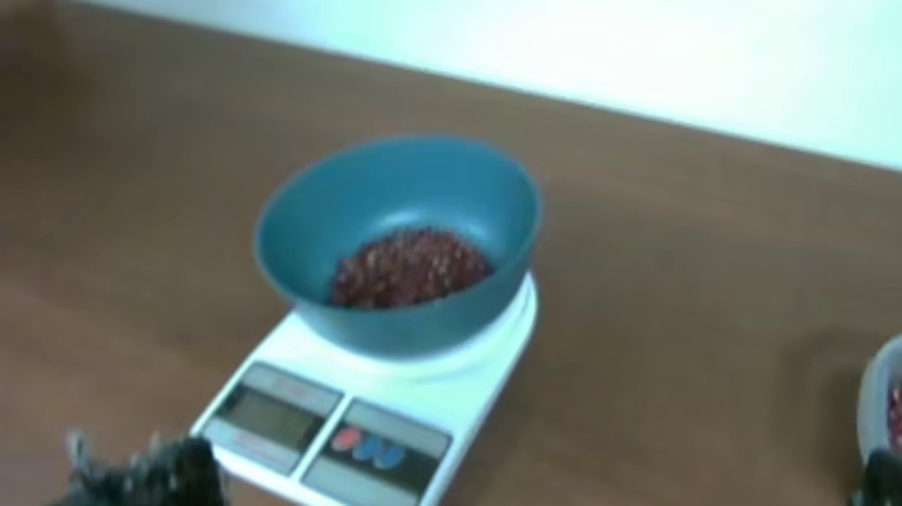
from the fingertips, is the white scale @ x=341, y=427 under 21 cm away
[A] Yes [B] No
[B] No
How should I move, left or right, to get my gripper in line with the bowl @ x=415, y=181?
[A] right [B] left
[B] left
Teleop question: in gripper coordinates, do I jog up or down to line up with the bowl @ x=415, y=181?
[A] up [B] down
[B] down
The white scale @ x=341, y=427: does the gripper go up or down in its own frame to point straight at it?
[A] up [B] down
[B] down
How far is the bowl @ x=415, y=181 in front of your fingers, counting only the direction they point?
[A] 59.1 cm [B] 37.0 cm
[B] 37.0 cm
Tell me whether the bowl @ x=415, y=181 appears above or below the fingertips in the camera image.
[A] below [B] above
[B] above
